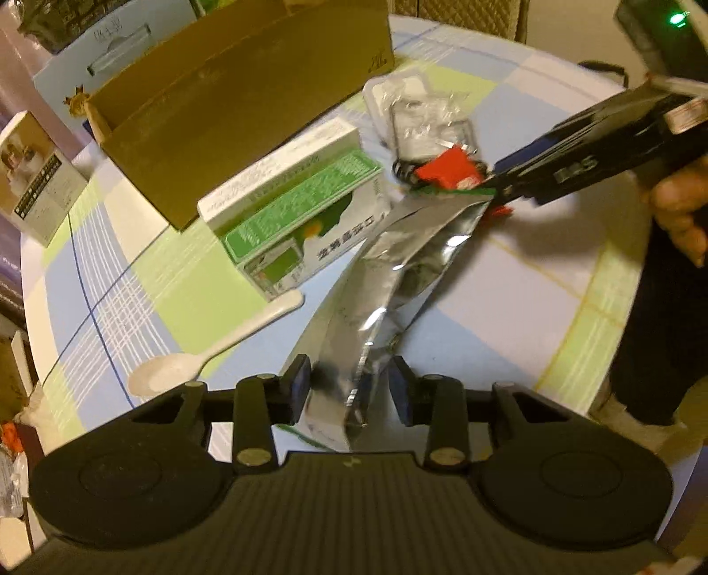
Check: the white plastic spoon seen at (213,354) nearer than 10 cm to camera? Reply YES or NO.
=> NO.
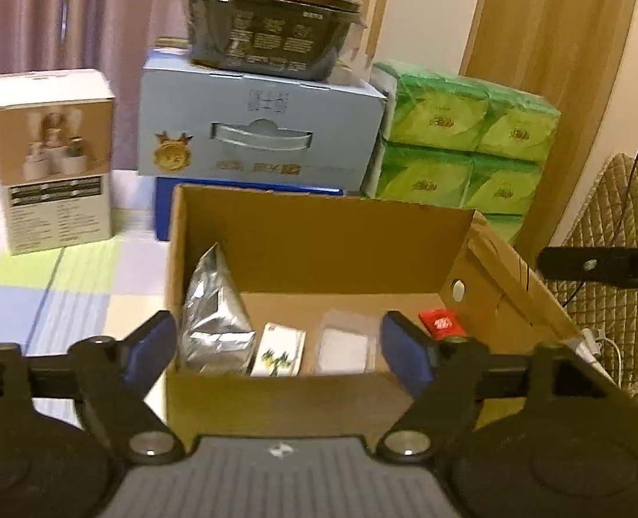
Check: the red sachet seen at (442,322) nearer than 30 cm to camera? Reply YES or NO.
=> NO.
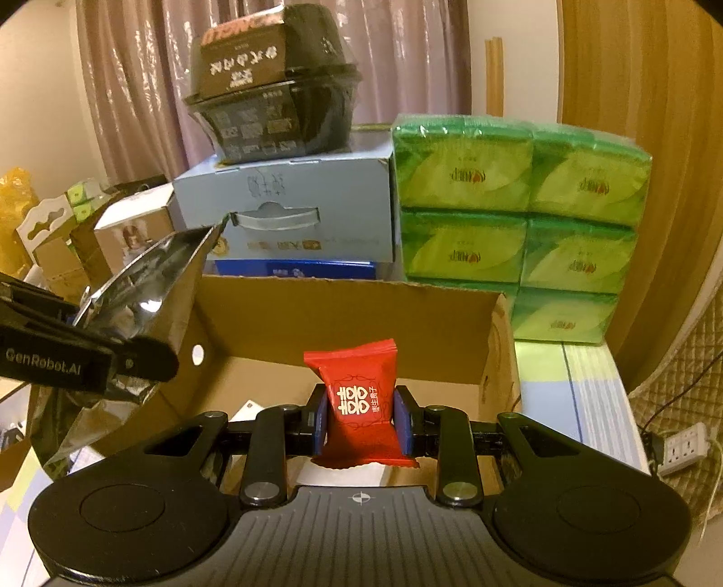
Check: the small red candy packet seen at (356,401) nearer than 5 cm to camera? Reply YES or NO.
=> NO.
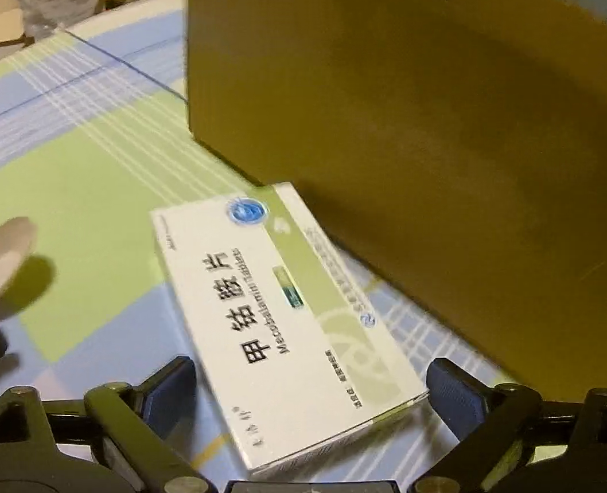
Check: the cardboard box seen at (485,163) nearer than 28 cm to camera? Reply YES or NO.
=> YES.
